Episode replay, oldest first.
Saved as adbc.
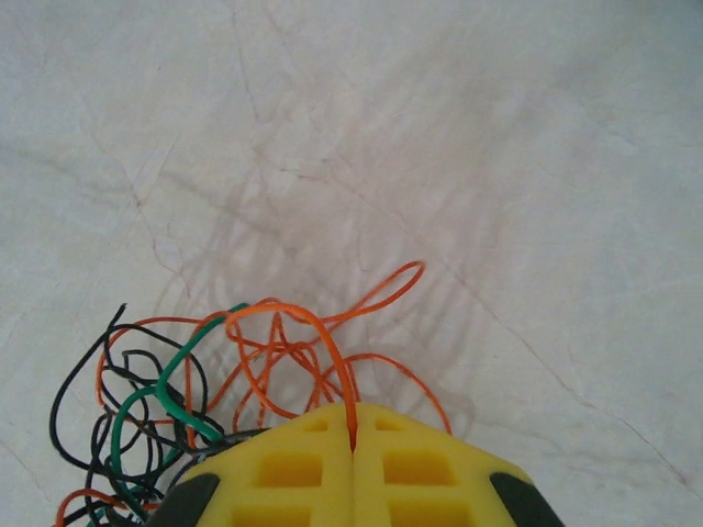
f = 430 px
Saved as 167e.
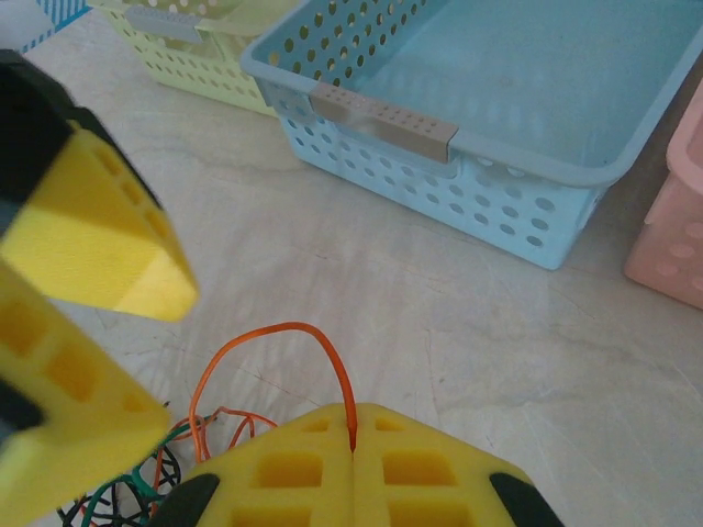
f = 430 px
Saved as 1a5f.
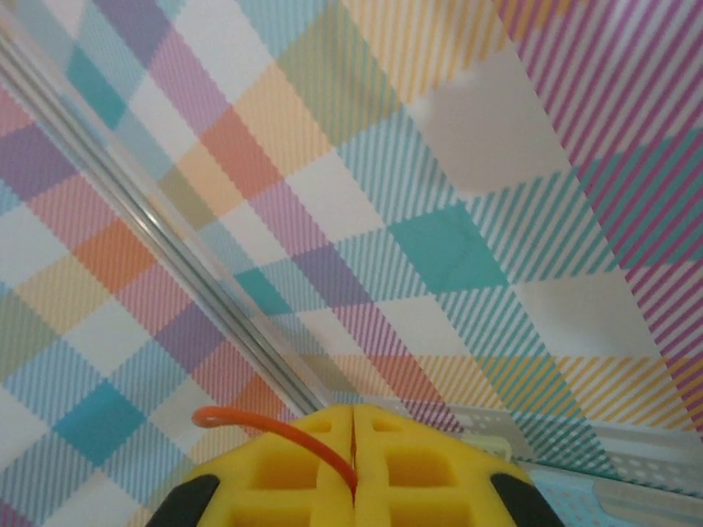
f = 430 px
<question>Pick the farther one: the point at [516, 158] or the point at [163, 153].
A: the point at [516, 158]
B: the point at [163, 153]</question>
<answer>B</answer>
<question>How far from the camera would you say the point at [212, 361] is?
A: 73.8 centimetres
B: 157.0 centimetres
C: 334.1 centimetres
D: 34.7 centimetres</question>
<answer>A</answer>
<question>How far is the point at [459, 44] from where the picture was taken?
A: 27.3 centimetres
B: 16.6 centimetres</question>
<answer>A</answer>
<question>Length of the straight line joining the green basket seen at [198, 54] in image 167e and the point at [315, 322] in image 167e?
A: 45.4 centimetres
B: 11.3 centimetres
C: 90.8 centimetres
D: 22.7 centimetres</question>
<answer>D</answer>
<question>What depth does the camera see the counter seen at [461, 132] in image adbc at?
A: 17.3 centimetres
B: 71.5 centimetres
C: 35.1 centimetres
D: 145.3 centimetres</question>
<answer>A</answer>
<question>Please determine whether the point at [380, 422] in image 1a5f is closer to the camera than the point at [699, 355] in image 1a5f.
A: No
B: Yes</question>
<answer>B</answer>
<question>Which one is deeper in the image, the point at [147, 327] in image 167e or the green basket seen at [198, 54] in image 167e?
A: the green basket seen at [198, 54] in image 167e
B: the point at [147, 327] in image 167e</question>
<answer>A</answer>
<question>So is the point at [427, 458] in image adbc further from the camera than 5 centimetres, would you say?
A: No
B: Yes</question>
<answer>B</answer>
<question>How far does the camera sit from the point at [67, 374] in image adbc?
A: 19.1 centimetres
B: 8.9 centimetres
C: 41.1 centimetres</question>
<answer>A</answer>
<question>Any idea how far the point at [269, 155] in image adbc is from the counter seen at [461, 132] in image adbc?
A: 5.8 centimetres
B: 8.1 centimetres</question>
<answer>B</answer>
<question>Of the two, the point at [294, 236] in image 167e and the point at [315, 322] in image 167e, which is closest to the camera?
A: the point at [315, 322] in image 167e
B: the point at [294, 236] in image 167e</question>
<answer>A</answer>
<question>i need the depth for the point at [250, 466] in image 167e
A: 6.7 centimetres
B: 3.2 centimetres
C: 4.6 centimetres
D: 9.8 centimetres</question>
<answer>A</answer>
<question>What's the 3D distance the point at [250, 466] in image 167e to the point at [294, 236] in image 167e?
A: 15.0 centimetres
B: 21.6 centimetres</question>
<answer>B</answer>
